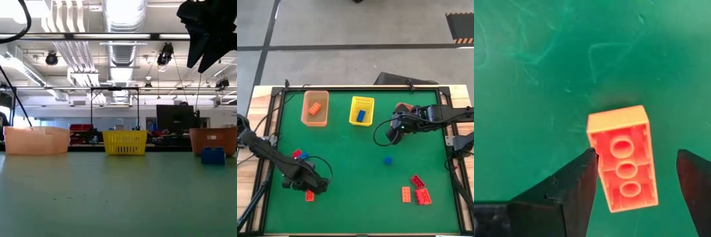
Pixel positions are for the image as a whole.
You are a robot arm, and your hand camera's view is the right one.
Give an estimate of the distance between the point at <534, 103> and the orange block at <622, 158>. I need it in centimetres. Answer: 6.0 cm
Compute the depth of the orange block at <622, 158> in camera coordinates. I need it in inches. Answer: 4.6 in
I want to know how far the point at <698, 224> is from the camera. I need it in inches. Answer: 3.1 in
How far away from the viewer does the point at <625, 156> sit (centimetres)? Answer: 11.3 cm
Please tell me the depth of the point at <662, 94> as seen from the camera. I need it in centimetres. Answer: 12.0 cm
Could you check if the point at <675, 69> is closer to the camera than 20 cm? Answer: Yes
